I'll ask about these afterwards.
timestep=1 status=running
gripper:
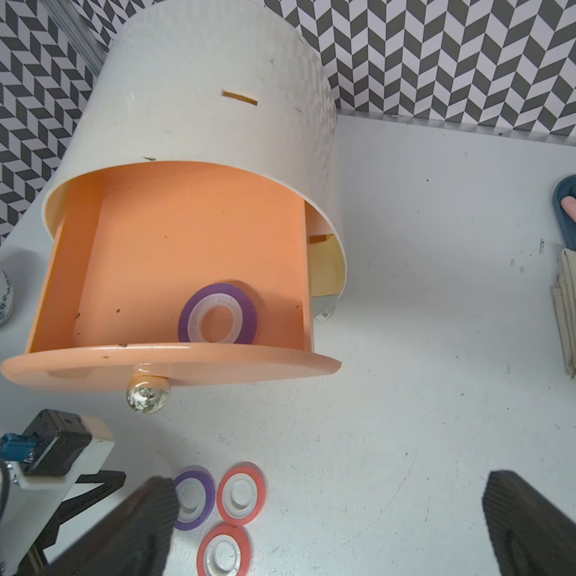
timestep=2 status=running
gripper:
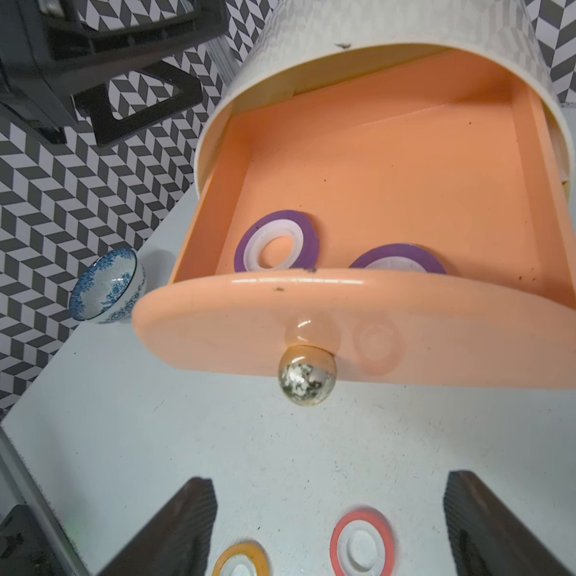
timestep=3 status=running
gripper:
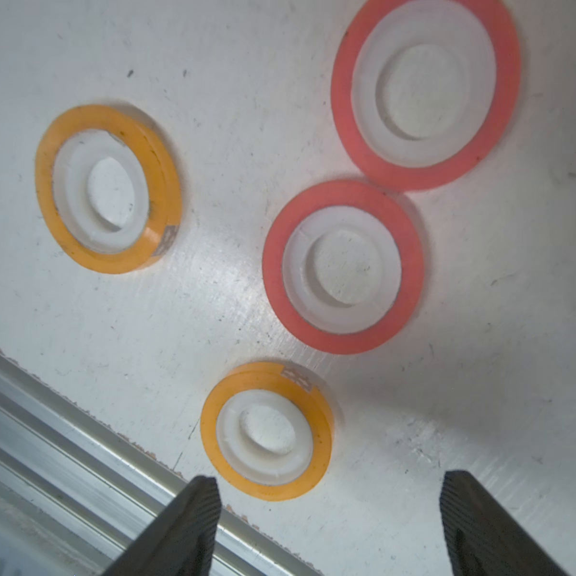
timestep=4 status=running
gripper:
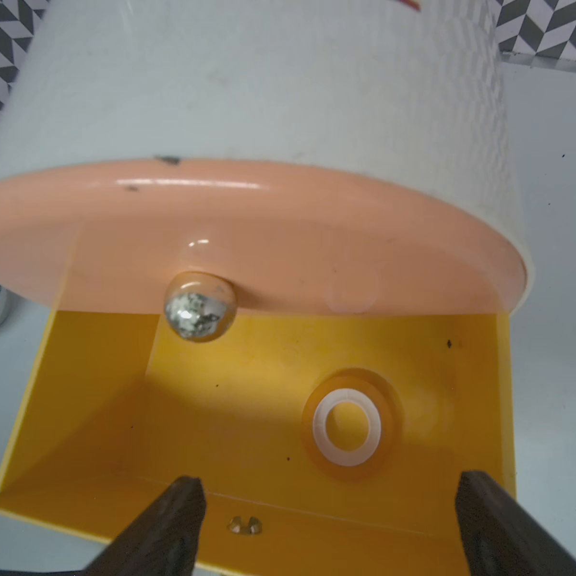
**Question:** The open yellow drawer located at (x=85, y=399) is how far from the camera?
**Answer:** Roughly 186 millimeters.

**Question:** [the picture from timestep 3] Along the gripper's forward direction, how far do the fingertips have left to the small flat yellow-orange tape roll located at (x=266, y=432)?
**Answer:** Close to 34 millimeters.

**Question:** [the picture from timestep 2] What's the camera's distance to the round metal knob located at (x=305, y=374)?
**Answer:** That's 115 millimeters.

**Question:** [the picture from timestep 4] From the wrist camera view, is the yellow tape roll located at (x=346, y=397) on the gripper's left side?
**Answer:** No.

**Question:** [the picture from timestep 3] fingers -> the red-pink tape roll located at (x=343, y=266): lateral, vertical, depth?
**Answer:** Shift 8 millimeters to the right, 48 millimeters up and 42 millimeters forward.

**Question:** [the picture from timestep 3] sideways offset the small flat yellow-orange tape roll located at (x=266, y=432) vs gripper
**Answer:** About 21 millimeters to the left.

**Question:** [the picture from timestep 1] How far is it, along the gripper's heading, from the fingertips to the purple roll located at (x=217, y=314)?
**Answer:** About 130 millimeters, forward only.

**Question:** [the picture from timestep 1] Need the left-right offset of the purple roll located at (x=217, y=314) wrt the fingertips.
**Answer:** 66 millimeters to the left to line up with the purple roll located at (x=217, y=314).

